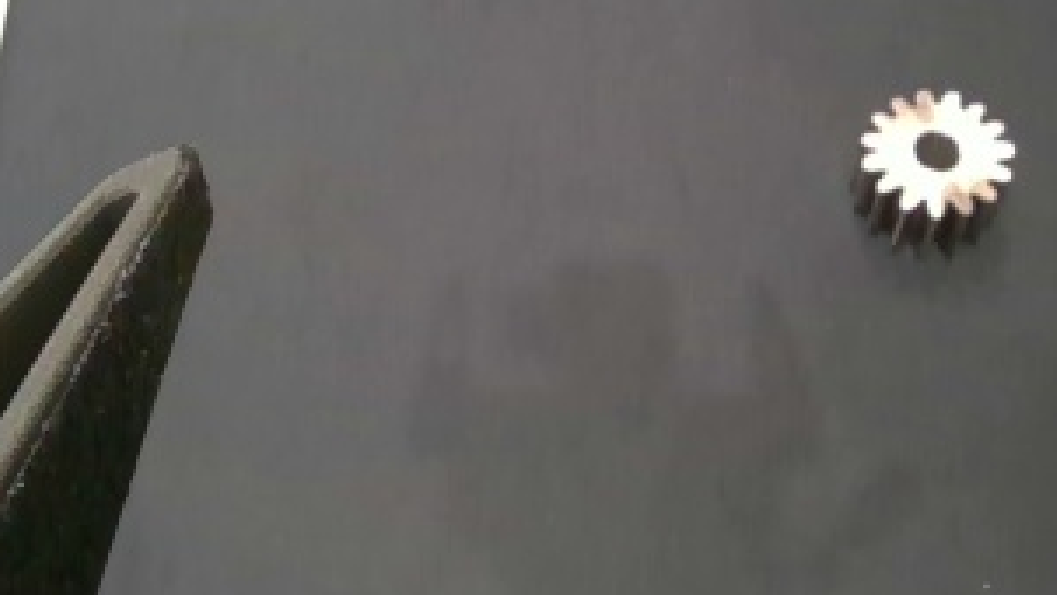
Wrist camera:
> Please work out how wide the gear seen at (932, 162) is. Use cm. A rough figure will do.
5 cm
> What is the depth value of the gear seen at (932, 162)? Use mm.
398 mm
